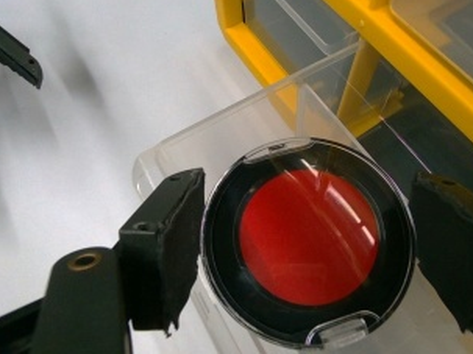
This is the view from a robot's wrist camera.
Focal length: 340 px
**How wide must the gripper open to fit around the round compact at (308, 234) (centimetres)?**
around 5.4 centimetres

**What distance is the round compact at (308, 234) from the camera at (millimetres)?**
around 86 millimetres

